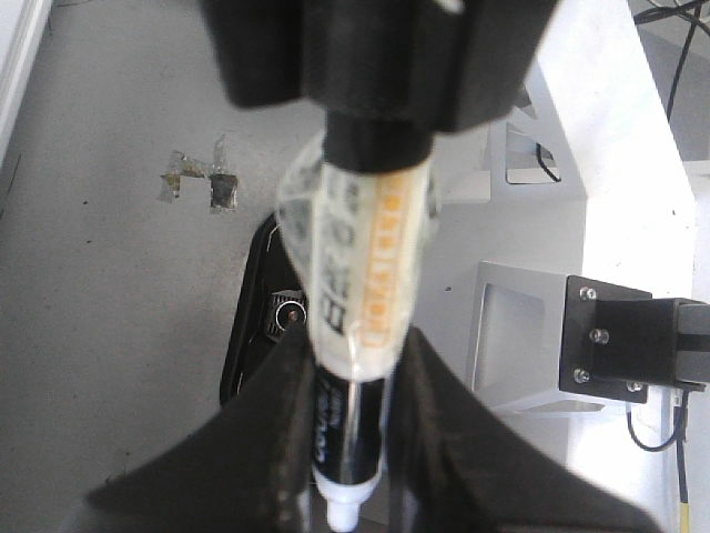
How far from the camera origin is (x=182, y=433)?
954 mm

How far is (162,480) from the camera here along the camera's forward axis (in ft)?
0.198

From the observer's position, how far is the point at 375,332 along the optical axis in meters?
0.090

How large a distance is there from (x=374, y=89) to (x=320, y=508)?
0.121 metres

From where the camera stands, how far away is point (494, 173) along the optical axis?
537mm

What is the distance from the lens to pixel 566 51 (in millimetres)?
402

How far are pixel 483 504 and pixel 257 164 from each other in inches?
39.95

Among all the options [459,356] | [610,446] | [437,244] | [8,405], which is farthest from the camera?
[8,405]

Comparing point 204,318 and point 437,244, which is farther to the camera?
point 204,318

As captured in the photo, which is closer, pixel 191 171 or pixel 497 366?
pixel 497 366

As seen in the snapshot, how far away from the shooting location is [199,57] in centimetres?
101.9

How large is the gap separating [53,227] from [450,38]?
99.9cm

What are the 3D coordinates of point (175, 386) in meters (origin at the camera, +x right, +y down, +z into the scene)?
(-0.315, 0.253, 0.956)

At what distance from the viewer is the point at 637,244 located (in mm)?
486

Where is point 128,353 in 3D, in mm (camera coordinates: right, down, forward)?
(-389, 191, 936)

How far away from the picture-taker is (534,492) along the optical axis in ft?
0.203

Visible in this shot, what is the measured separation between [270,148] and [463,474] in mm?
1020

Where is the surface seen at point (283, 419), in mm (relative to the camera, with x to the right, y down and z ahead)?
(-10, 25, 78)

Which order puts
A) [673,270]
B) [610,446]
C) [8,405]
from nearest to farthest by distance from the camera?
[610,446], [673,270], [8,405]

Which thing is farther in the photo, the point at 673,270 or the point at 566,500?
the point at 673,270

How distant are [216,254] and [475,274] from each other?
22.62 inches

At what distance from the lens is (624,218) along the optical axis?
0.484m

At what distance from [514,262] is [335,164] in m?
0.477
